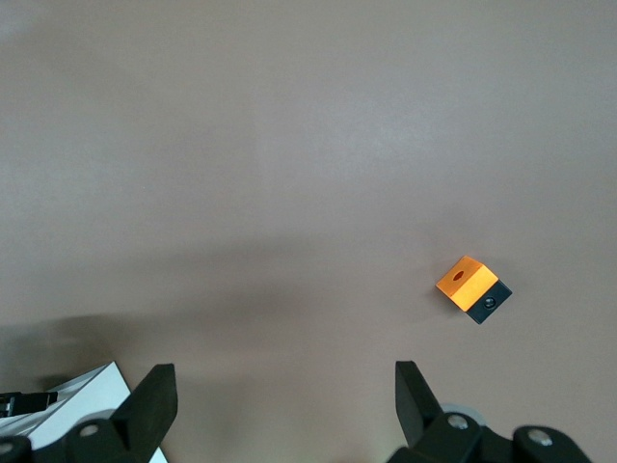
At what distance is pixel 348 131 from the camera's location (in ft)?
1.977

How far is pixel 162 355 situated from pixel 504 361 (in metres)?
0.609

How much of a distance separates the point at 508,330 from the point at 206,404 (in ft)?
1.822

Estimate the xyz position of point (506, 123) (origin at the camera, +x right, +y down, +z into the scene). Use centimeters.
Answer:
(31.4, -17.5, 59.4)

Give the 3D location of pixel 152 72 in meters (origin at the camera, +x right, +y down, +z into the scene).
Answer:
(-0.255, -0.258, 0.597)

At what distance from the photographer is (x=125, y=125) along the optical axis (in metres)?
0.611

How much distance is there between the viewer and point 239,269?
64.1cm

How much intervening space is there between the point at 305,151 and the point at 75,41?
40.8 centimetres

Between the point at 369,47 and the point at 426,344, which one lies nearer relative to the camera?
the point at 369,47

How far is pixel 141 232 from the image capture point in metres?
0.636

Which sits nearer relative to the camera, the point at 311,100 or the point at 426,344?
the point at 311,100

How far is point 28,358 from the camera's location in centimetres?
67.4

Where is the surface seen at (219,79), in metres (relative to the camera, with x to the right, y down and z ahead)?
(-0.147, -0.246, 0.596)

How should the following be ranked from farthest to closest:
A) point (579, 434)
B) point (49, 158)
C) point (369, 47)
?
point (579, 434) > point (49, 158) > point (369, 47)

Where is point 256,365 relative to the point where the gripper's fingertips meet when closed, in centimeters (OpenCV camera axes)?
(-8.6, 17.6, 50.2)

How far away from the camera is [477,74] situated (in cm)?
58.4

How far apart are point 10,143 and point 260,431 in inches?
26.16

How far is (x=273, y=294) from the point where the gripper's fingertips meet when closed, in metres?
0.487

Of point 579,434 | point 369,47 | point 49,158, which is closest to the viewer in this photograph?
point 369,47

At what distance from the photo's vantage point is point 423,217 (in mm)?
620

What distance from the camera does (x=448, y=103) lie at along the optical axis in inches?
23.30

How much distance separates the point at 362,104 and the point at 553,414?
0.643 meters

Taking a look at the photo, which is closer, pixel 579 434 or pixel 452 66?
pixel 452 66

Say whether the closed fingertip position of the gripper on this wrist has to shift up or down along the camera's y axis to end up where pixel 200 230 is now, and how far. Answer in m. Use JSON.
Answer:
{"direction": "up", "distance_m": 0.065}

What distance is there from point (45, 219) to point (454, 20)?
2.452ft

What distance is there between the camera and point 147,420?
0.123m

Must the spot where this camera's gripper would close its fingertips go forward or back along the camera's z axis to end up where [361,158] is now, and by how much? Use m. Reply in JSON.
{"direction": "forward", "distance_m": 0.445}
